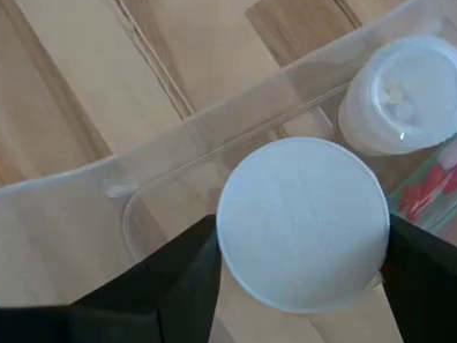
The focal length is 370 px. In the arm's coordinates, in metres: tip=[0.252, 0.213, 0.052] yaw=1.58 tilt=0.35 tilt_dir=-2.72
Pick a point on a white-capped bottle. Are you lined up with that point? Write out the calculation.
White-capped bottle: pixel (304, 238)
Spot straight below the gripper: (305, 228)
Error right in the picture ≈ 0.001 m
Error up in the picture ≈ 0.001 m
Picture right, in the arm's axes = (cos(yaw), sin(yaw)) = (cos(1.58), sin(1.58)) = (-0.009, 1.000)
Picture up, in the arm's axes = (-sin(yaw), cos(yaw)) = (-1.000, -0.009)
Move = error right × picture right + error up × picture up = 0.001 × (-0.009, 1.000) + 0.001 × (-1.000, -0.009) = (-0.001, 0.001) m
New position = tip + move = (0.252, 0.213) + (-0.001, 0.001) = (0.251, 0.214) m
Distance to move = √((-0.001)² + 0.001²) = 0.001 m
Lined up (within 0.02 m)? 0.001 < 0.02, so yes
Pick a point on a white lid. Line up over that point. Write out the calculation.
White lid: pixel (410, 95)
Spot straight below the gripper: (305, 228)
Error right in the picture ≈ 0.028 m
Error up in the picture ≈ 0.038 m
Picture right, in the arm's axes = (cos(yaw), sin(yaw)) = (cos(1.58), sin(1.58)) = (-0.009, 1.000)
Picture up, in the arm's axes = (-sin(yaw), cos(yaw)) = (-1.000, -0.009)
Move = error right × picture right + error up × picture up = 0.028 × (-0.009, 1.000) + 0.038 × (-1.000, -0.009) = (-0.038, 0.028) m
New position = tip + move = (0.252, 0.213) + (-0.038, 0.028) = (0.214, 0.241) m
Distance to move = √((-0.038)² + 0.028²) = 0.047 m
Already lined up (within 0.02 m)? 0.047 ≥ 0.02, so no
